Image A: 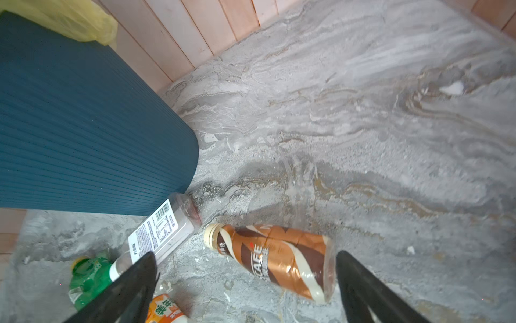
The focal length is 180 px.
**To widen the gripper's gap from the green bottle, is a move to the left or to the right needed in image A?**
right

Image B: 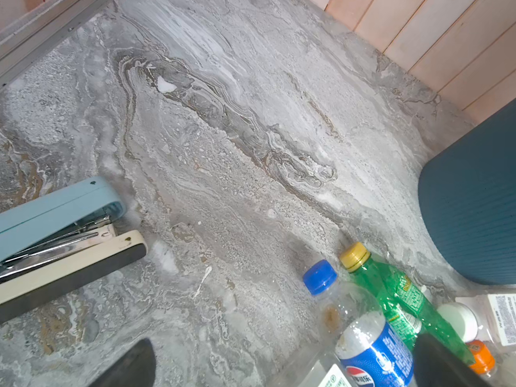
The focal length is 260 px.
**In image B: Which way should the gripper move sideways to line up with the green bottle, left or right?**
right

